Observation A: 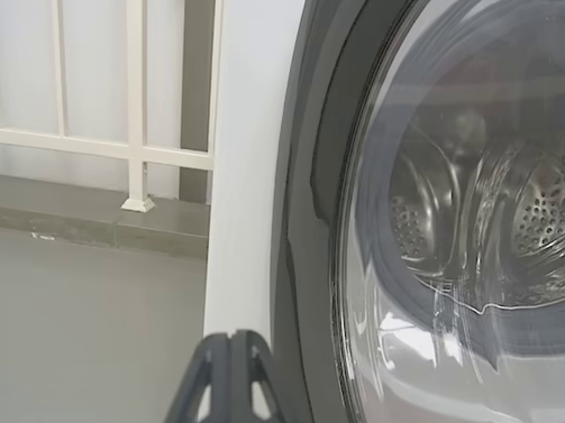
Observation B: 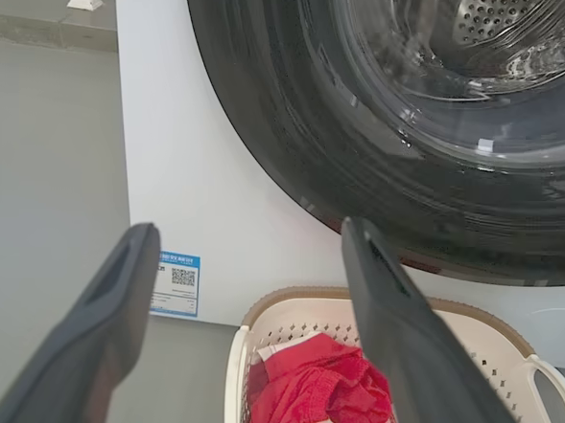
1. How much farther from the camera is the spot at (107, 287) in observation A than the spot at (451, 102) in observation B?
76.6 cm.
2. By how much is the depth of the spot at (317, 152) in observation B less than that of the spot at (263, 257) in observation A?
14.2 cm.
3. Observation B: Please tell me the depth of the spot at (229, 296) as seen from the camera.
55.3 cm.
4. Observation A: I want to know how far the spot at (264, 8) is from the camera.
43.7 cm.
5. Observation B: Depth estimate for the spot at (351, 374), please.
50.1 cm.
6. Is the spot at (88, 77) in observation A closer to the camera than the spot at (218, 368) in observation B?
Nope.
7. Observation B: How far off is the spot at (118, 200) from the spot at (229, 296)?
29.8 cm.
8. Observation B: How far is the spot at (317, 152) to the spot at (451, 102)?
12.4 cm.
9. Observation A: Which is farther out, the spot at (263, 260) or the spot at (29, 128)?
The spot at (29, 128).
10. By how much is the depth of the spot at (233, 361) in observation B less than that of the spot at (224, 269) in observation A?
12.4 cm.
